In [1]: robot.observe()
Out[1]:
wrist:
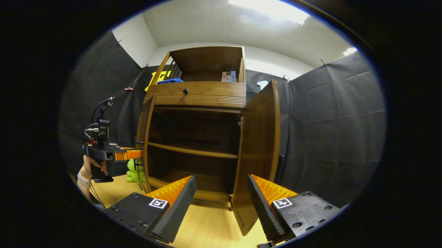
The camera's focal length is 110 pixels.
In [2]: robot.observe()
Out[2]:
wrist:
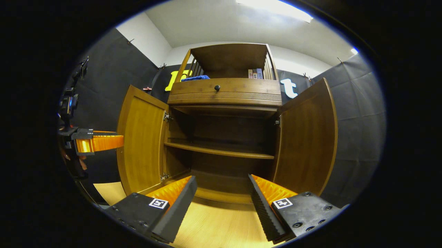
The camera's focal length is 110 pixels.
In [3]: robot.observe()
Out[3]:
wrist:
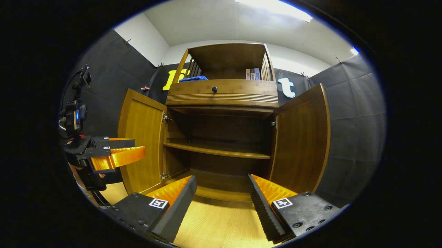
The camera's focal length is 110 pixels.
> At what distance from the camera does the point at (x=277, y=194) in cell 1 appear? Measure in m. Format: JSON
{"answer_m": 0.080}
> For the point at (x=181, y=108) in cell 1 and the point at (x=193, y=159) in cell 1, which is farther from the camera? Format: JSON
{"answer": "point at (x=193, y=159) in cell 1"}
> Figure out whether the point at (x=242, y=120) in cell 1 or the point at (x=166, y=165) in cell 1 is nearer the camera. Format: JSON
{"answer": "point at (x=242, y=120) in cell 1"}
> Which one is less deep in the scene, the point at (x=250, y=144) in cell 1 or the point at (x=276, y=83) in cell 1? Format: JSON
{"answer": "point at (x=276, y=83) in cell 1"}
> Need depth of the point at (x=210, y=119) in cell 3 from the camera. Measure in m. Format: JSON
{"answer_m": 0.872}
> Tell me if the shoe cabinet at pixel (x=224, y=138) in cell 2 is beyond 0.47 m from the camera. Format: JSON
{"answer": true}
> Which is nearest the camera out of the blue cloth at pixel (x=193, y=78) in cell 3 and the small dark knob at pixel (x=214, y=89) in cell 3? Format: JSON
{"answer": "small dark knob"}
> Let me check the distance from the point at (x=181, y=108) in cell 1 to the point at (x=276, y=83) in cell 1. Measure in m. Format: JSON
{"answer_m": 0.432}
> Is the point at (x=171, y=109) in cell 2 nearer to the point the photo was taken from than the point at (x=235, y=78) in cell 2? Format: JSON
{"answer": false}
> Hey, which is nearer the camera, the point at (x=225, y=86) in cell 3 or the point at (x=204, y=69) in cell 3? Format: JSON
{"answer": "point at (x=225, y=86) in cell 3"}
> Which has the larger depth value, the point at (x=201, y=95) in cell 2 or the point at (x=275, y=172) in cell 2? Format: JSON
{"answer": "point at (x=201, y=95) in cell 2"}
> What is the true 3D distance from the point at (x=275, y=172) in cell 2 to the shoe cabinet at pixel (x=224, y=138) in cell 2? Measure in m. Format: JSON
{"answer_m": 0.507}
